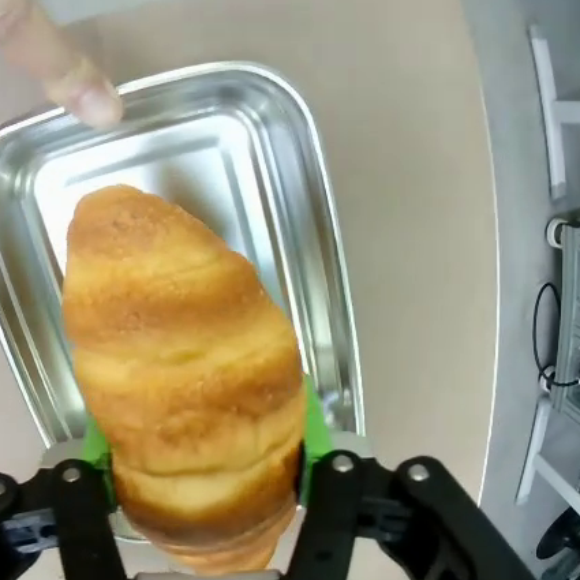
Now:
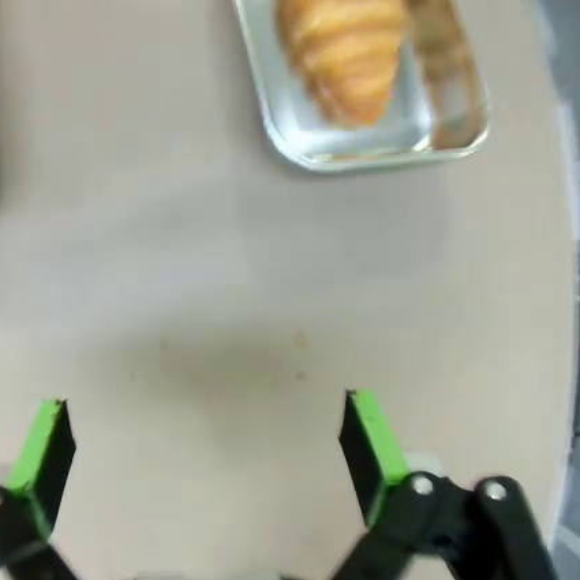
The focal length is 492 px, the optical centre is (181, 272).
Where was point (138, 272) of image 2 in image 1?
hidden
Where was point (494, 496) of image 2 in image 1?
on the gripper
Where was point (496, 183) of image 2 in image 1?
[393, 419]
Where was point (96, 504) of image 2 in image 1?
out of view
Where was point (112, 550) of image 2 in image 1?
out of view
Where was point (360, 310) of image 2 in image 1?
hidden
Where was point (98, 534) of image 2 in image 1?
out of view
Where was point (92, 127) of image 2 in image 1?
out of view
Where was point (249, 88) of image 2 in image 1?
hidden
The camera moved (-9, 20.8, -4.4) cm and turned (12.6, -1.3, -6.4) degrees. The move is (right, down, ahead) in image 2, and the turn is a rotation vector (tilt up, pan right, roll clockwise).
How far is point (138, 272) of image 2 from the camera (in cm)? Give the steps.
In image 1: hidden, so can't triangulate
Depth by eye: about 27.3 cm
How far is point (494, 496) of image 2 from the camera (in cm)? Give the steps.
In image 1: it moves with the camera, so can't triangulate
Depth by eye: about 7.9 cm
